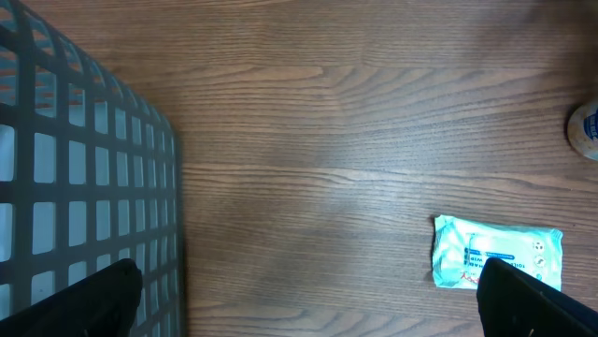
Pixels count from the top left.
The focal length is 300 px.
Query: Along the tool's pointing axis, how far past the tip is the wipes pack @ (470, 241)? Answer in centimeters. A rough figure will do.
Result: 18 cm or so.
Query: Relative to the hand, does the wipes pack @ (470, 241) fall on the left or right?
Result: From what I can see, right.
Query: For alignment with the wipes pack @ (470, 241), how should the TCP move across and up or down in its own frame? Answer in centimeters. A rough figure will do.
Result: Go 18 cm to the right and 13 cm down.
